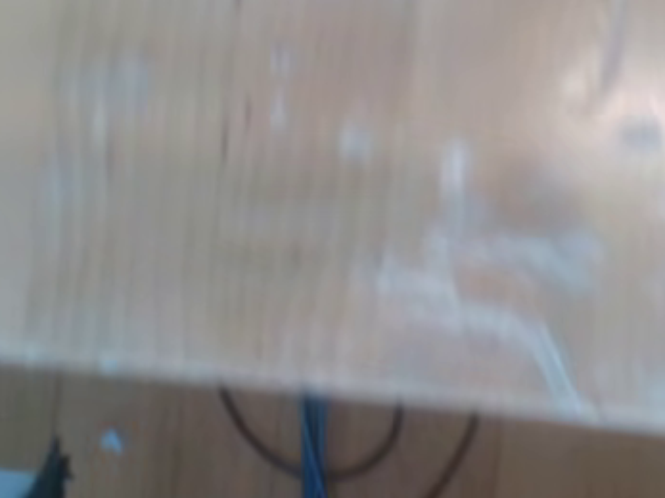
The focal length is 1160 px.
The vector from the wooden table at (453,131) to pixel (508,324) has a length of five centimetres.
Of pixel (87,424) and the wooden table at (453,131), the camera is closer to the wooden table at (453,131).
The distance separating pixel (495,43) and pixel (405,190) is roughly four centimetres.
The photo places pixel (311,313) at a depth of thirty centimetres.
